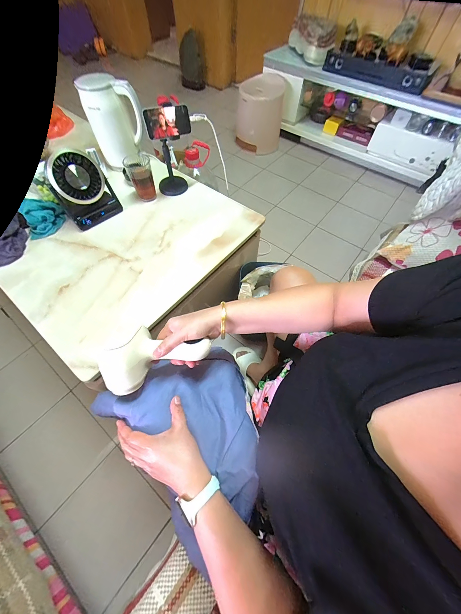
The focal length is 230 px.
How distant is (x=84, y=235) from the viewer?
0.76 metres

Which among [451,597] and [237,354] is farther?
[237,354]

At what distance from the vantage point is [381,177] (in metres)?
1.62

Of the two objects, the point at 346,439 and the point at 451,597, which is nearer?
the point at 451,597

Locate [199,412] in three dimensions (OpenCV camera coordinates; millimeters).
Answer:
(-57, 193, 416)

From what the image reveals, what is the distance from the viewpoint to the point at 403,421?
8.13 inches

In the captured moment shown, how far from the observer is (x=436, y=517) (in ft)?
0.51

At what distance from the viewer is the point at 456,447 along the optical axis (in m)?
0.17

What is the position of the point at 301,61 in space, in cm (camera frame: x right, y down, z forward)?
(46.5, -161.8, 150.1)

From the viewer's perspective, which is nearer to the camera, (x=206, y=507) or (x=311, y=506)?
(x=311, y=506)

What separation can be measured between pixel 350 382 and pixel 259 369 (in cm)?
57.7

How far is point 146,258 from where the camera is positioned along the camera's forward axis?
707 mm

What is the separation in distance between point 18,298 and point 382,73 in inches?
82.35

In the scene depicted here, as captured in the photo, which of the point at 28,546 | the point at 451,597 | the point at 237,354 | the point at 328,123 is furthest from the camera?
the point at 328,123

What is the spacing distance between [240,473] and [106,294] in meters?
0.56

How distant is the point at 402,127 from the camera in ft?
4.84

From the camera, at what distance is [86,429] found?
2.819 ft

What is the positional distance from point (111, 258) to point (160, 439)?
1.864ft

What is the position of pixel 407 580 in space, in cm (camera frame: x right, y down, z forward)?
(11.5, 17.7, 14.7)

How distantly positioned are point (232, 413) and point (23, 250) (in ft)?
2.70

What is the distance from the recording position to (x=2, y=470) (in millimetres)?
792

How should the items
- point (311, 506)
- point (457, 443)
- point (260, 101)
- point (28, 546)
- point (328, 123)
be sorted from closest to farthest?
point (457, 443), point (311, 506), point (28, 546), point (260, 101), point (328, 123)

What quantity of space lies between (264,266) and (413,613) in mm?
829
